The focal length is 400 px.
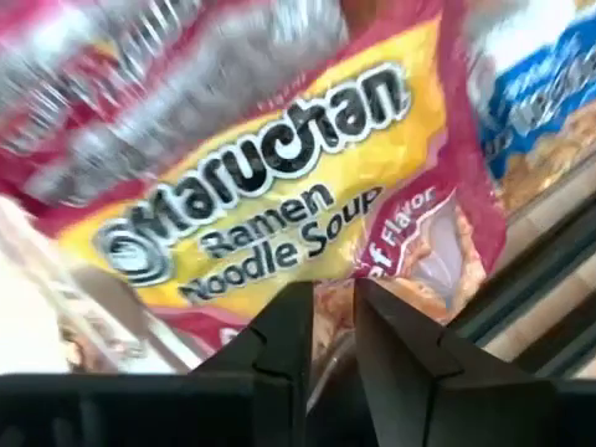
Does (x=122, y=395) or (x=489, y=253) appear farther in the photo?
(x=489, y=253)

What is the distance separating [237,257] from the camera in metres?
0.10

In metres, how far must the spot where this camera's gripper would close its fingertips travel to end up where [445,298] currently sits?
0.04

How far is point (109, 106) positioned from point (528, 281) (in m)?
0.25

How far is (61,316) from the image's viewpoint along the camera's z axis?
0.21 m

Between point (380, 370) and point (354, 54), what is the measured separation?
0.07 meters

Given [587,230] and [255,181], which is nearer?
[255,181]

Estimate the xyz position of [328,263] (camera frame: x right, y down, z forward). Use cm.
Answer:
(0.8, 1.0, 10.1)

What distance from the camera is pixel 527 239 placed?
0.25 metres

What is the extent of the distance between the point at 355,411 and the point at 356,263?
14.6 centimetres

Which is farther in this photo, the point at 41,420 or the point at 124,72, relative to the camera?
the point at 124,72

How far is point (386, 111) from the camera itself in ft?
0.30

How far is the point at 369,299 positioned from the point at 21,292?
204mm

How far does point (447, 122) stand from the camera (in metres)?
0.10

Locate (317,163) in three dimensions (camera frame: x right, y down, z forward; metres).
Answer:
(0.004, -0.013, 0.090)

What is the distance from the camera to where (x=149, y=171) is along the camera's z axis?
92 mm

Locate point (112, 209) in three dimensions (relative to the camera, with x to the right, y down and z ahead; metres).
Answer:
(-0.042, -0.003, 0.092)

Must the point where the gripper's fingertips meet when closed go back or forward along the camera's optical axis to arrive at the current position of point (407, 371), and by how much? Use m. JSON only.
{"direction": "back", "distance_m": 0.041}

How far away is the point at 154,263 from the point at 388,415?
0.202ft

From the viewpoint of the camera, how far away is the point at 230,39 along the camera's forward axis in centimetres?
8.8

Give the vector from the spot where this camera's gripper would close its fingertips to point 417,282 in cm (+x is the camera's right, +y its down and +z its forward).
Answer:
(2.3, -0.3, 0.4)

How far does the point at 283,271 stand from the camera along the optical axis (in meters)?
0.10

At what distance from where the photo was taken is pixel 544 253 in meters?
0.24

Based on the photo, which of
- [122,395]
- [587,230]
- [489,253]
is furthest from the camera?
[587,230]

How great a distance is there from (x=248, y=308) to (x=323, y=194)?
0.04 meters

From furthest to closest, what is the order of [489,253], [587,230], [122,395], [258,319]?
[587,230]
[489,253]
[258,319]
[122,395]

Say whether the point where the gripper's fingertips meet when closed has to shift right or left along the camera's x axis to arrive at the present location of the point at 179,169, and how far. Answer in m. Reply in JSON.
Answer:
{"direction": "left", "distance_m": 0.036}
